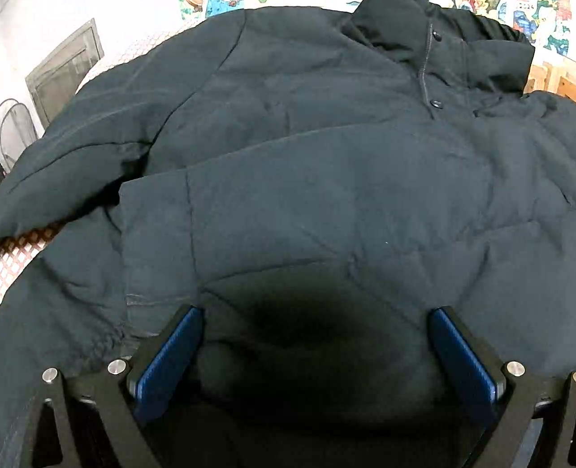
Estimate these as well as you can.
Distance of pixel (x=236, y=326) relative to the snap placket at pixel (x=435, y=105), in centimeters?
About 22.8 cm
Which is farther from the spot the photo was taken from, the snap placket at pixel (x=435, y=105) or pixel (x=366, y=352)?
The snap placket at pixel (x=435, y=105)
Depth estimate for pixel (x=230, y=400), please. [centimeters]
About 9.0 cm
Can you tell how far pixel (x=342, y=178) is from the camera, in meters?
About 0.125 m
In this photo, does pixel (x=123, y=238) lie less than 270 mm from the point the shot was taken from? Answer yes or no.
Yes
